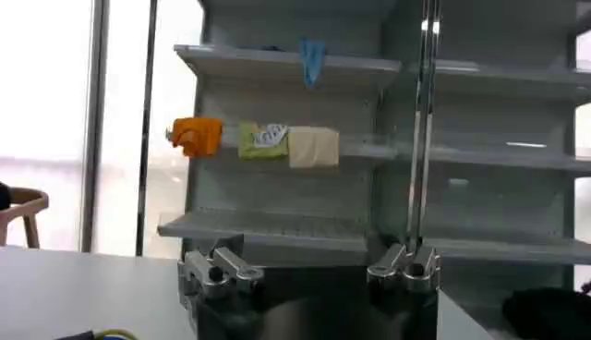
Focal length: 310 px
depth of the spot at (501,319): 4.5 feet
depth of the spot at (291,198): 5.0 feet
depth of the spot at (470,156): 3.8 feet
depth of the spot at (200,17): 5.0 feet
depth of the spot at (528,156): 3.9 feet
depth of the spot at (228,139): 3.9 feet
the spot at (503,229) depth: 5.0 feet
